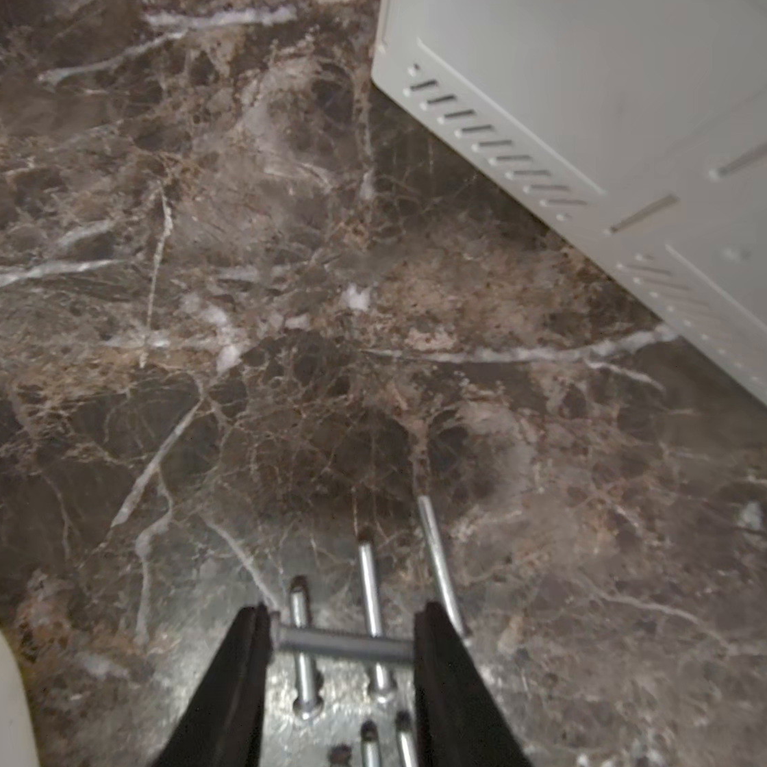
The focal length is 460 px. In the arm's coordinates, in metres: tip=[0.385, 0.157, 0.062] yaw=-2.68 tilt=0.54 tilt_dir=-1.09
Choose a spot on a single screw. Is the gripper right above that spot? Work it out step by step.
Single screw: pixel (344, 646)
Going straight down, the gripper lands at: (334, 559)
Offset right in the picture ≈ 0.003 m
Offset up in the picture ≈ -0.024 m
Picture right, in the arm's axes = (cos(yaw), sin(yaw)) = (cos(-2.68), sin(-2.68)) = (-0.895, -0.445)
Picture up, in the arm's axes = (-sin(yaw), cos(yaw)) = (0.445, -0.895)
Move = offset right · picture right + offset up · picture up = 0.003 · (-0.895, -0.445) + (-0.024) · (0.445, -0.895) = (-0.013, 0.020) m
Goal = tip + move = (0.385, 0.157) + (-0.013, 0.020) = (0.372, 0.177) m
Length of the move = √((-0.013)² + 0.020²) = 0.024 m
Lined up (within 0.02 m)? 0.024 ≥ 0.02, so no
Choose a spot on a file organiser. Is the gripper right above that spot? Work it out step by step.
File organiser: pixel (711, 137)
Going straight down, the gripper lands at: (334, 559)
Offset right in the picture ≈ 0.071 m
Offset up in the picture ≈ 0.093 m
Picture right, in the arm's axes = (cos(yaw), sin(yaw)) = (cos(-2.68), sin(-2.68)) = (-0.895, -0.445)
Picture up, in the arm's axes = (-sin(yaw), cos(yaw)) = (0.445, -0.895)
Move = offset right · picture right + offset up · picture up = 0.071 · (-0.895, -0.445) + 0.093 · (0.445, -0.895) = (-0.022, -0.115) m
Goal = tip + move = (0.385, 0.157) + (-0.022, -0.115) = (0.363, 0.042) m
Length of the move = √((-0.022)² + (-0.115)²) = 0.117 m
Lined up (within 0.02 m)? 0.117 ≥ 0.02, so no
